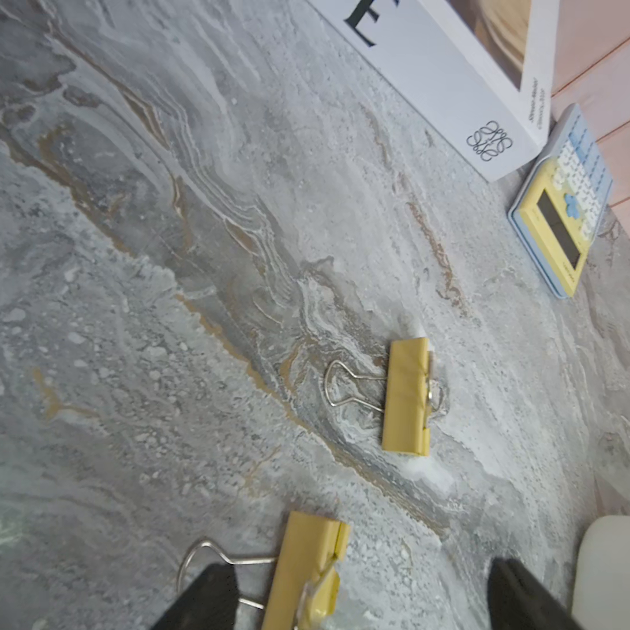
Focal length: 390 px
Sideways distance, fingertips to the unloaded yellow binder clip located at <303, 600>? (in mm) 20 millimetres left
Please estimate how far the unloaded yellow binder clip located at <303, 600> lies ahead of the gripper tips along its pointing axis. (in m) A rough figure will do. 0.02 metres
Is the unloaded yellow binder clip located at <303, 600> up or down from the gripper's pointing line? down
